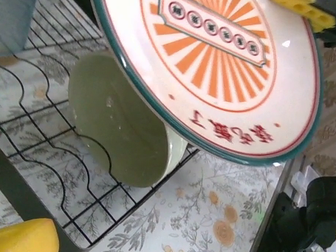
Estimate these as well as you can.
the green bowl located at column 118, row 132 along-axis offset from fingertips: 24.8 centimetres
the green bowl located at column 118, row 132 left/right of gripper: Left
